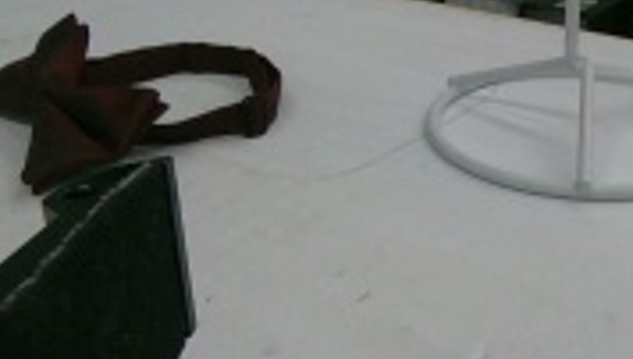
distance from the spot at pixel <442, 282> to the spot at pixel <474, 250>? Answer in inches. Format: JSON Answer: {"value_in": 0.8}
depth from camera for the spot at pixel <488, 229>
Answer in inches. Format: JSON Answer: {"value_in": 10.0}
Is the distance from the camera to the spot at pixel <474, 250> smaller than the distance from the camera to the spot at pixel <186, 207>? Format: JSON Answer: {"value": true}
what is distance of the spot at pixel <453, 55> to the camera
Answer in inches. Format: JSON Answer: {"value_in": 16.4}
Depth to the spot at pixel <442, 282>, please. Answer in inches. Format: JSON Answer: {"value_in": 9.0}
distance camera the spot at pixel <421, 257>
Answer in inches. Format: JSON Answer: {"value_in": 9.5}
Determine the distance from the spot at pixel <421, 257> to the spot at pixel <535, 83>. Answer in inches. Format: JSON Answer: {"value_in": 6.6}
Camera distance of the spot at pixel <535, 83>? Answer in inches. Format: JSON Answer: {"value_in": 14.7}
